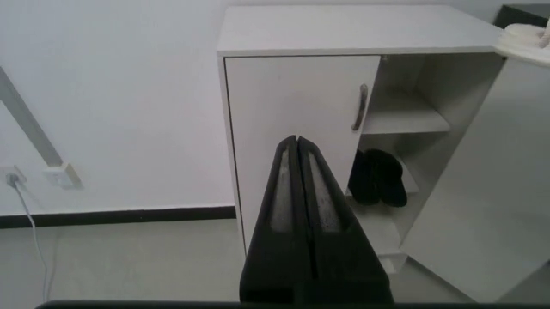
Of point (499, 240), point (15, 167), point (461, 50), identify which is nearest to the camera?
point (461, 50)

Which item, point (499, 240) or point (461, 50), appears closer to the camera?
point (461, 50)

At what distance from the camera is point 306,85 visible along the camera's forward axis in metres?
0.427

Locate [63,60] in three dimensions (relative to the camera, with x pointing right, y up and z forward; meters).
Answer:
(-0.483, 0.224, 0.637)

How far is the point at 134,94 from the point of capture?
27.76 inches

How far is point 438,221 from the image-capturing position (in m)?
0.682

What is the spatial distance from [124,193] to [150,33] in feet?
1.865

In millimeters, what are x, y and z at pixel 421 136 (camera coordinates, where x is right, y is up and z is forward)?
(382, 57, 719)

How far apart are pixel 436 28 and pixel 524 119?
0.708 feet

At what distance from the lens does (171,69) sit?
2.191 feet

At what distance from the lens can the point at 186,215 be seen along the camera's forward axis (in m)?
1.029

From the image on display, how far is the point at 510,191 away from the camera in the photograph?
0.539m

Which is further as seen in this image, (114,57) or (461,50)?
(114,57)

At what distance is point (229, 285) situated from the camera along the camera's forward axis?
886mm

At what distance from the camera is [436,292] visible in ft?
2.900

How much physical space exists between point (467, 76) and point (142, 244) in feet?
3.470

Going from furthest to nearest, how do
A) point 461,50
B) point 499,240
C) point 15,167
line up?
point 15,167, point 499,240, point 461,50

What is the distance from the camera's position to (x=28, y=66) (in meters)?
0.641

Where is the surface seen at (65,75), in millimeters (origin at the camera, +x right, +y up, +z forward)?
(-495, 196, 662)

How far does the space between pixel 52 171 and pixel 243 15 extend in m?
0.743

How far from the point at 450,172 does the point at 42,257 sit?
125.7 cm

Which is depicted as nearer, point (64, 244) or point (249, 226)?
point (249, 226)

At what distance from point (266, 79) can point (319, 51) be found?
83 mm
